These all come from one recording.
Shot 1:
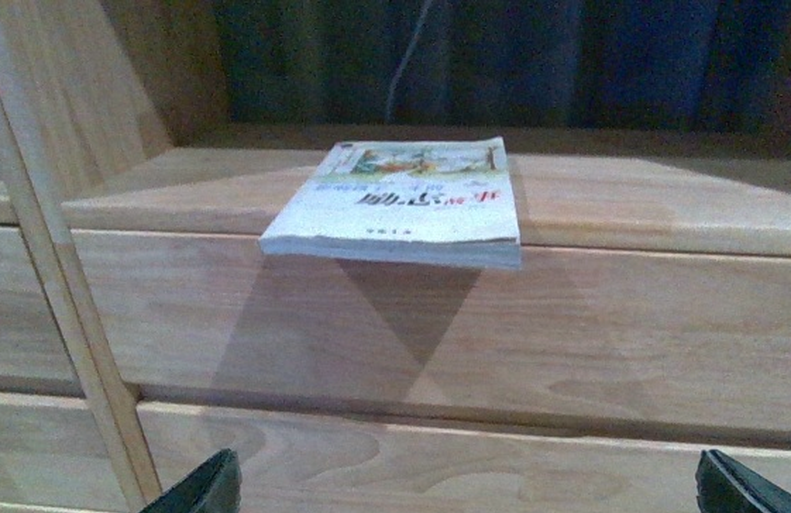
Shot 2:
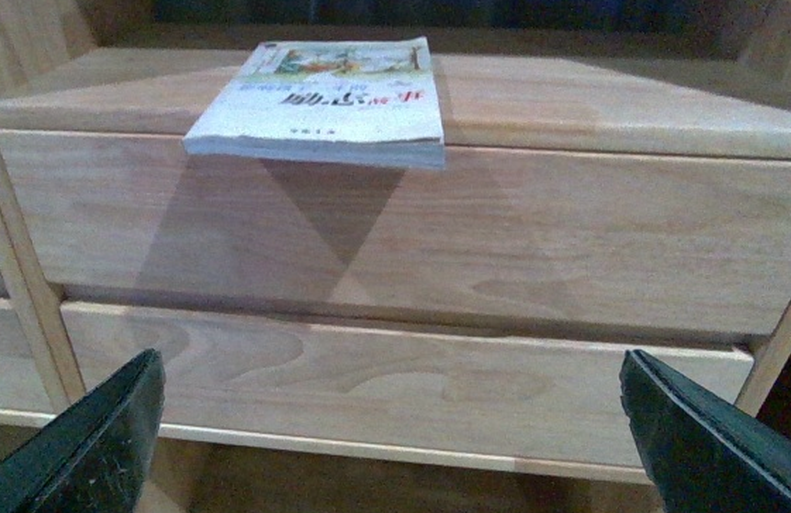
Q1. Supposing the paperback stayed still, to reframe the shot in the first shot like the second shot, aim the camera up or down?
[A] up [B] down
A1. [B] down

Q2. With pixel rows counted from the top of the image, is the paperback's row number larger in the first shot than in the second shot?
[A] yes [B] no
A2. [A] yes

